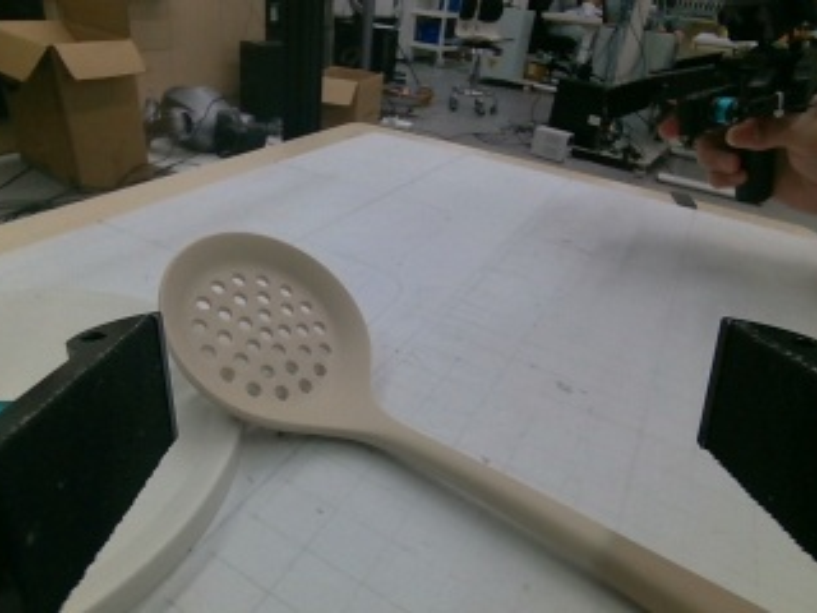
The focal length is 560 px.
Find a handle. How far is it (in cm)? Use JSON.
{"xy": [659, 583], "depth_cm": 18.5}
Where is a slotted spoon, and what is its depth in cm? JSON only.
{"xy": [266, 325], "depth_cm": 25.6}
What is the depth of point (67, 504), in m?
0.067
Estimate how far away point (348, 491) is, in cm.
21.7
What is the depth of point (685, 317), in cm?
36.5
